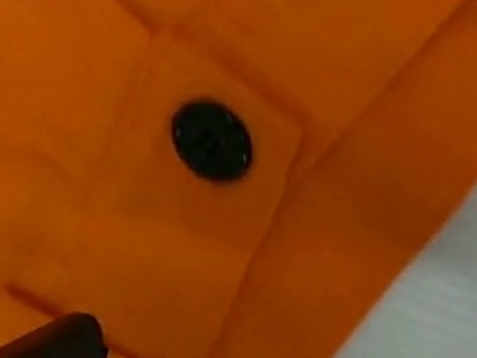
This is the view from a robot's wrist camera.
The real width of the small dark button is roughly 0.8 inches.
